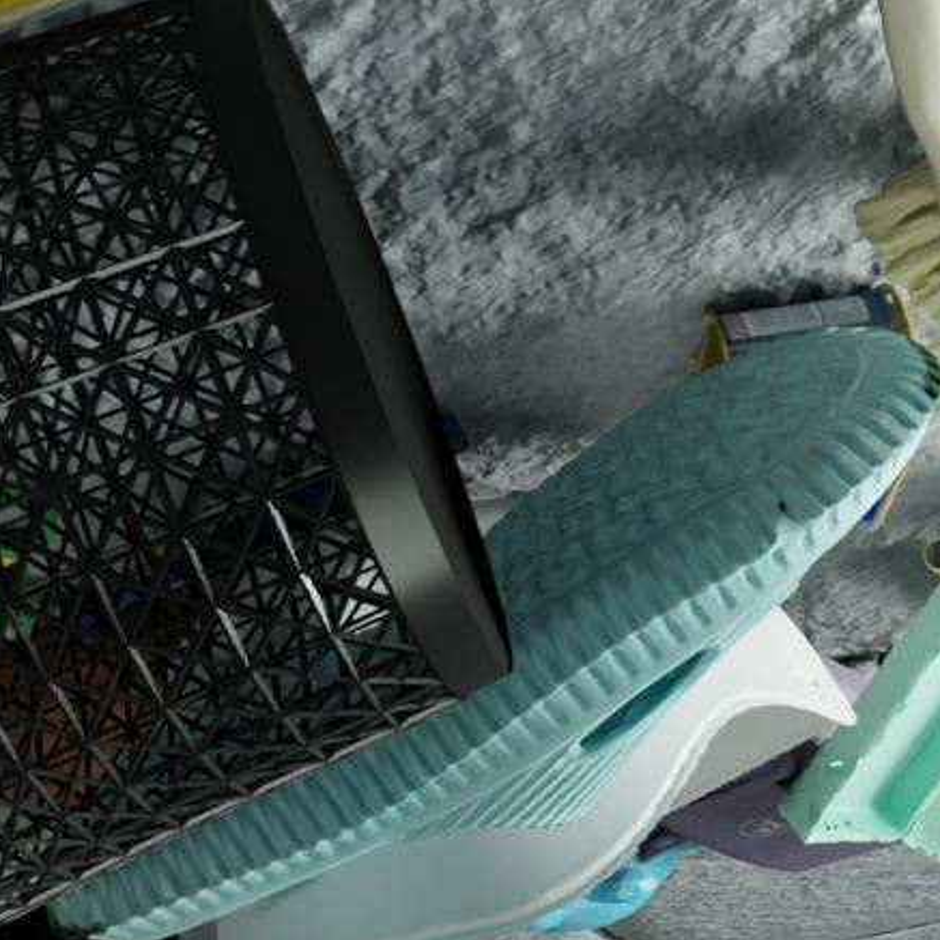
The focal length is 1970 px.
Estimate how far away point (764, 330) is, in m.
0.61
